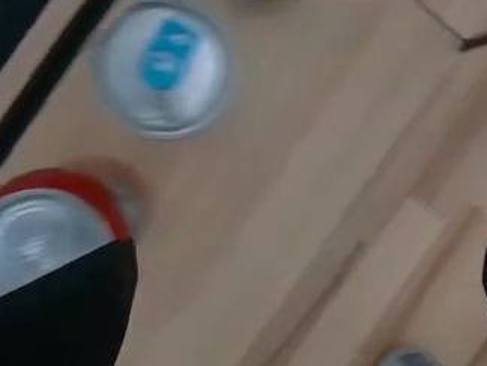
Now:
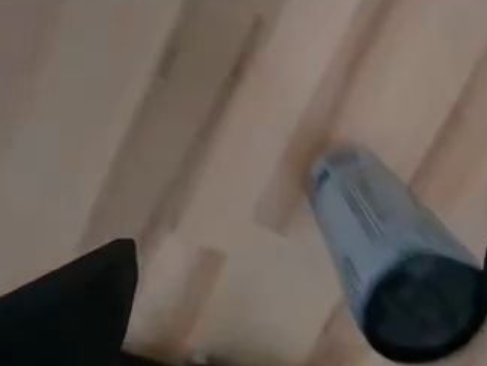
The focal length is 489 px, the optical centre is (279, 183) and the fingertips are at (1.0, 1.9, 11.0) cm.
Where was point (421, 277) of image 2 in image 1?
out of view
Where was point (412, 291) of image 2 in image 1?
out of view
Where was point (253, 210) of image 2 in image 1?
out of view
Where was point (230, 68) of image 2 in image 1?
[332, 276]
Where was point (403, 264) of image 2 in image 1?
out of view
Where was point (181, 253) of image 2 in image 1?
out of view
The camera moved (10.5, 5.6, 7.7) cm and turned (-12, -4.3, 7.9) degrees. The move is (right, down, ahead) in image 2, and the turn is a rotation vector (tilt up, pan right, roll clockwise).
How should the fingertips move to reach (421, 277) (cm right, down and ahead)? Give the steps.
Match in image 1: out of view, so can't triangulate
Depth ≈ 19.2 cm
Right of the camera = (x − centre x) × depth / focal length = (421 − 279) × 19.2 / 489 = 5.6 cm
Down from the camera = (y − centre y) × depth / focal length = (277 − 183) × 19.2 / 489 = 3.7 cm
Offset = (right, down, depth) − fingertips = (5.6, 3.7, 19.2) − (1.0, 1.9, 11.0) = (4.6, 1.8, 8.2) cm
Between the fingers? no
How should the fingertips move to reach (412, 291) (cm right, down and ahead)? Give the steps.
Match in image 1: out of view, so can't triangulate
Depth ≈ 19.4 cm
Right of the camera = (x − centre x) × depth / focal length = (412 − 279) × 19.4 / 489 = 5.3 cm
Down from the camera = (y − centre y) × depth / focal length = (291 − 183) × 19.4 / 489 = 4.3 cm
Offset = (right, down, depth) − fingertips = (5.3, 4.3, 19.4) − (1.0, 1.9, 11.0) = (4.3, 2.4, 8.4) cm
Between the fingers? no
